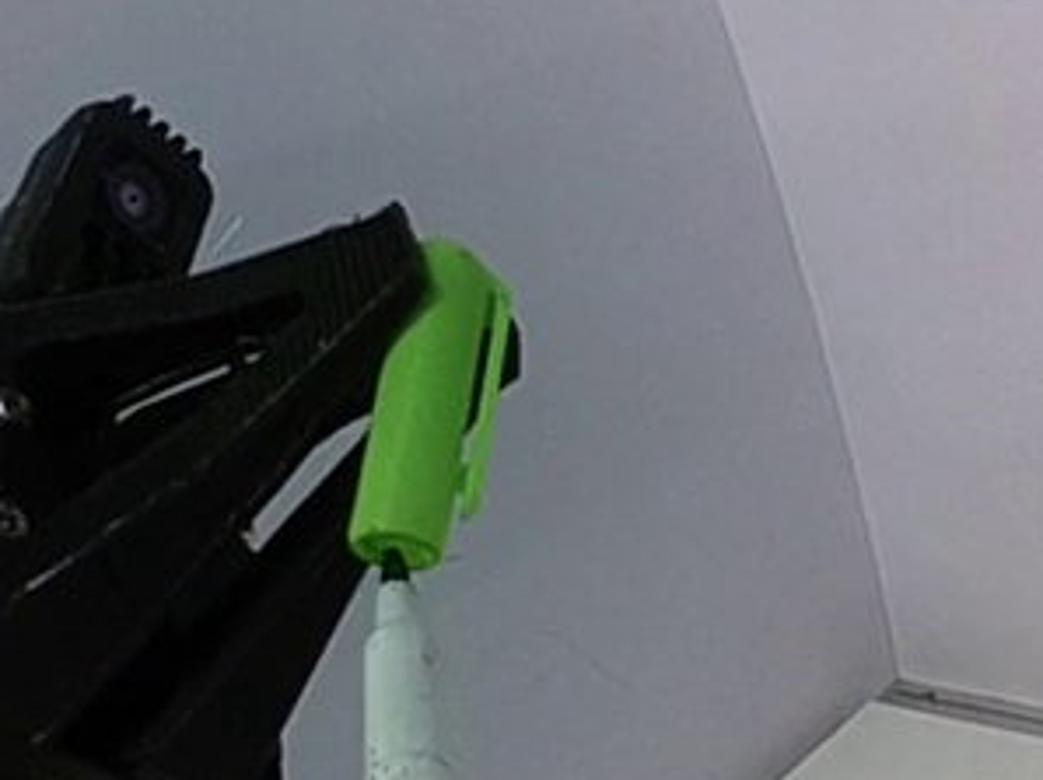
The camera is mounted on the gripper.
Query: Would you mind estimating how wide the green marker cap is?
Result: approx. 1.4 cm
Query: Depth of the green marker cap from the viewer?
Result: approx. 13.6 cm
